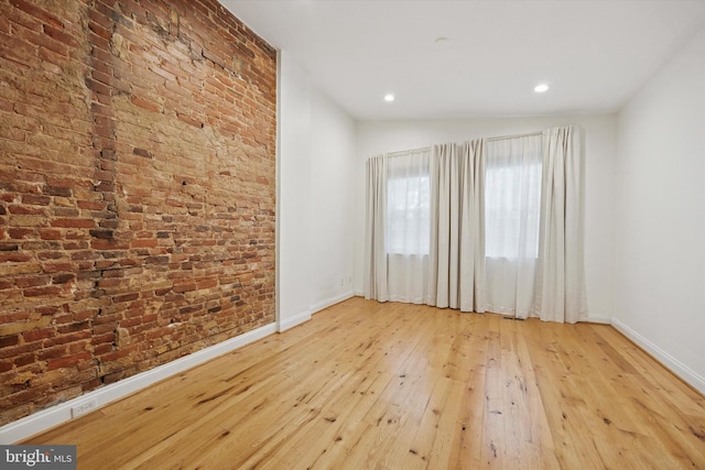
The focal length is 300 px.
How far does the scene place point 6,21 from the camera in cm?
149

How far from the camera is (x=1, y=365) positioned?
4.86 feet

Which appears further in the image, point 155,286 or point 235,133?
point 235,133

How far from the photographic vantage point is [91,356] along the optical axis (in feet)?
5.91

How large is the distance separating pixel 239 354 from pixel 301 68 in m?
3.15

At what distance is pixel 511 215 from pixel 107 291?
4.47m

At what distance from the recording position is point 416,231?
4.70m

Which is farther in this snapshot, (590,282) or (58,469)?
(590,282)

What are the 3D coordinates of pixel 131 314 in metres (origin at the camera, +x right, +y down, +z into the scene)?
(-1.49, 0.54, 2.00)

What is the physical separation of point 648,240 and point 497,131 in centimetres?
222

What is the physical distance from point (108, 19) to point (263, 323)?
267cm

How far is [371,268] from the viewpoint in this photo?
4.89 meters

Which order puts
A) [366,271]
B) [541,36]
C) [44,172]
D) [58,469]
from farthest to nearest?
[366,271], [541,36], [44,172], [58,469]

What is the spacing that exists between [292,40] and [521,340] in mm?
3886

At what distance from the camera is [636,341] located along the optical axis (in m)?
3.11

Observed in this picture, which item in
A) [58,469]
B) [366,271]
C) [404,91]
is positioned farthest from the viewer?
[366,271]

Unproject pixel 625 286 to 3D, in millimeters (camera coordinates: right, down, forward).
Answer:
(3217, 611, 3492)

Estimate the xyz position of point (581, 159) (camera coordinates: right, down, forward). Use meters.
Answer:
(3.01, -1.00, 3.90)

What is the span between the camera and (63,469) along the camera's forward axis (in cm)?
137

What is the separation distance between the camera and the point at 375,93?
3912 millimetres

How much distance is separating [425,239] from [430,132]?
5.52ft

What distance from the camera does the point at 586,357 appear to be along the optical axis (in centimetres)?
273
